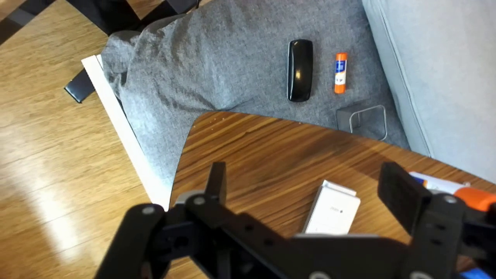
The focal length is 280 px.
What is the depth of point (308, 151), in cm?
29.5
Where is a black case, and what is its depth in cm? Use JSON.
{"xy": [300, 69], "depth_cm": 72.9}
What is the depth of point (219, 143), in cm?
28.3
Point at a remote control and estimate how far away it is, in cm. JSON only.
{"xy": [335, 210], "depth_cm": 28.8}
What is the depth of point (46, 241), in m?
1.17
